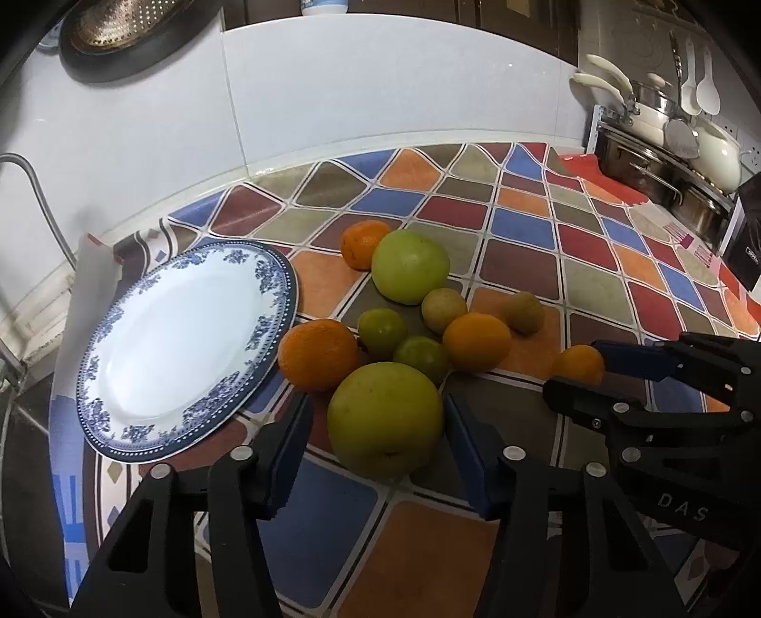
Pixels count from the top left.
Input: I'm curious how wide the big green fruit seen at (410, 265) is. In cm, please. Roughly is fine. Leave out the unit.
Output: 5
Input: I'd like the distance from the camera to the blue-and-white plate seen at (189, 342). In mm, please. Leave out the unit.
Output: 183
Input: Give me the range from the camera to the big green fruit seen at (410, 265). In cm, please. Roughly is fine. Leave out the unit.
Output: 17
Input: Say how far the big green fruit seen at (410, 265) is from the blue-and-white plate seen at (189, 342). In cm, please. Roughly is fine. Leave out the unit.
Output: 17
